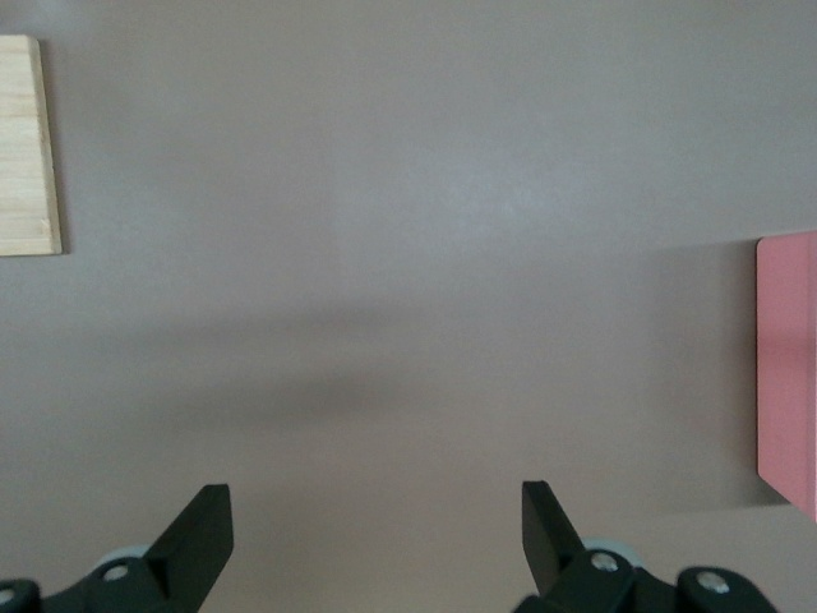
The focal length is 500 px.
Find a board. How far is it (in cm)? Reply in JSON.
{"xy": [26, 148], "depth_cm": 55.0}
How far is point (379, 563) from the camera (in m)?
0.63
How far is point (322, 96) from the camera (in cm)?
55.9
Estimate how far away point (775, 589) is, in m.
0.63
